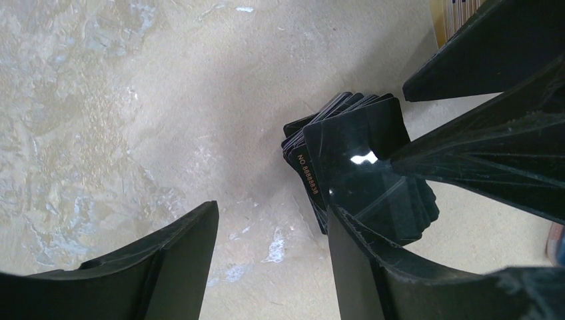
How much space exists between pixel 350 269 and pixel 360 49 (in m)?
0.134

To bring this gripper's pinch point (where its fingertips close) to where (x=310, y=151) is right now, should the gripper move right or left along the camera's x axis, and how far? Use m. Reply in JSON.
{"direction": "right", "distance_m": 0.021}

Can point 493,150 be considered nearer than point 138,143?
Yes

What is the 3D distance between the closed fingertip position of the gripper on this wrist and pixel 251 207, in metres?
0.054

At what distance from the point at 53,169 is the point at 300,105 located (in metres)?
0.166

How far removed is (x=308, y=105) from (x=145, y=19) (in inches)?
4.24

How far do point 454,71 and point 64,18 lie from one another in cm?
21.5

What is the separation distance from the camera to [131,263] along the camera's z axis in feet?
0.233

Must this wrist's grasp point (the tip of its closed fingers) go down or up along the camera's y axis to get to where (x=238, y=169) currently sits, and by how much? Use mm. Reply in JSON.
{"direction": "up", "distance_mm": 20}

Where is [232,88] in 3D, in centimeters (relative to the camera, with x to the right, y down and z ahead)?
(-3.4, -4.6, 17.7)

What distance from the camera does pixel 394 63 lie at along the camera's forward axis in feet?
0.581

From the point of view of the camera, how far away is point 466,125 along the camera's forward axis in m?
0.104

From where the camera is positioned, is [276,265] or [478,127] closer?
[478,127]

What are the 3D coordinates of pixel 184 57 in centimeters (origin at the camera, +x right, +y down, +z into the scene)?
(-6.1, -6.3, 17.0)

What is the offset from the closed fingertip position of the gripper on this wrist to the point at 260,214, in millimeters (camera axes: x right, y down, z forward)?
(-10, 12, 53)

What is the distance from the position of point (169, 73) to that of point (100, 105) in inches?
1.89

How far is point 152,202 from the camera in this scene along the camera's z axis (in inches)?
7.67

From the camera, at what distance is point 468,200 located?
0.676 ft

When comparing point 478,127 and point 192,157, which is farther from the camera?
point 192,157

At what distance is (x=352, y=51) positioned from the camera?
6.85 inches

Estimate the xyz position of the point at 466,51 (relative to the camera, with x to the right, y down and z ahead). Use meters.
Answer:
(0.083, -0.051, 0.131)

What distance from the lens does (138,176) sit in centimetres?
18.9

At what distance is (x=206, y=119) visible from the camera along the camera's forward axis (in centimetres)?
18.1

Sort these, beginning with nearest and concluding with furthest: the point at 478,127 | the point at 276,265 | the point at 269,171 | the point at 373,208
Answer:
the point at 478,127 < the point at 373,208 < the point at 269,171 < the point at 276,265

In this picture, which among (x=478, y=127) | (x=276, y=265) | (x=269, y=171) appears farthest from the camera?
(x=276, y=265)

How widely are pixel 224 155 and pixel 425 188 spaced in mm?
126

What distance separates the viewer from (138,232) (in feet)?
0.658
